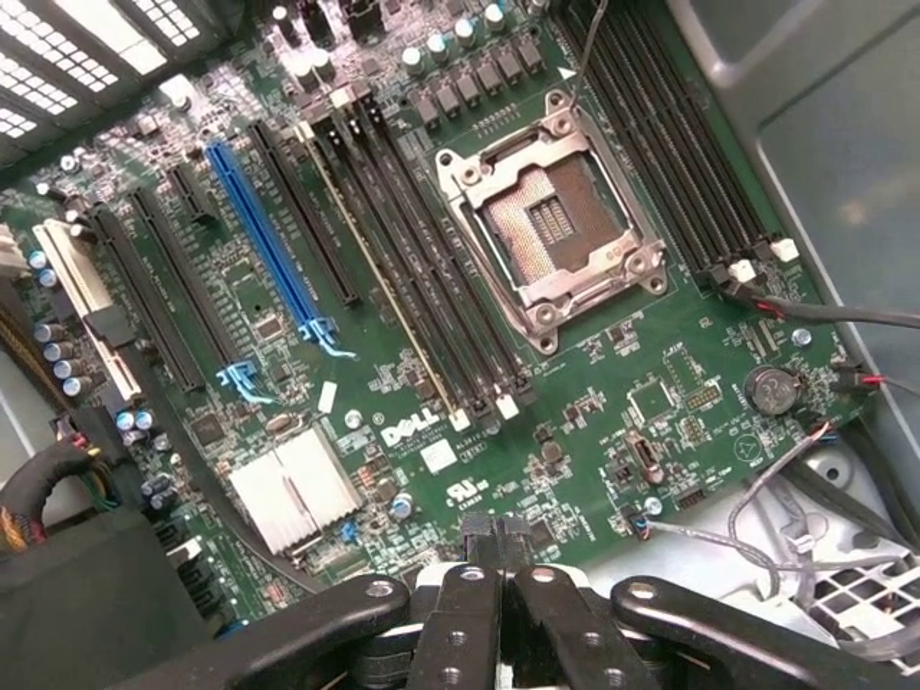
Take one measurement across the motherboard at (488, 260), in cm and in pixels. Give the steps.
Actual span ≈ 31.3 cm
Edge pixels: (133, 456), (729, 129)
Span in pixels = sqrt((729 - 133)^2 + (456 - 129)^2) = 680 px
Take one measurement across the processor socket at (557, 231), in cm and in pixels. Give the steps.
Actual span ≈ 8.5 cm
Edge pixels: (506, 136), (596, 304)
Span in pixels = sqrt((596 - 506)^2 + (304 - 136)^2) = 191 px
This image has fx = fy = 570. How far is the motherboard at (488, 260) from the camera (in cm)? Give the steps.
Depth = focal length * actual span / span in pixels = 570 * 31.3 / 680 = 26.2 cm
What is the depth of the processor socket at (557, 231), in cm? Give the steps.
Depth = focal length * actual span / span in pixels = 570 * 8.5 / 191 = 25.4 cm
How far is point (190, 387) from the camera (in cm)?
25.1
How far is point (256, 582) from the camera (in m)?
0.262
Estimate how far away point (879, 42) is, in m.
0.172
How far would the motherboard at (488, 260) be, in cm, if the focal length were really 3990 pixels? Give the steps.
Depth = focal length * actual span / span in pixels = 3990 * 31.3 / 680 = 183.7 cm
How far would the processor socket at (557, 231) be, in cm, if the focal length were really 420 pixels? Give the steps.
Depth = focal length * actual span / span in pixels = 420 * 8.5 / 191 = 18.7 cm
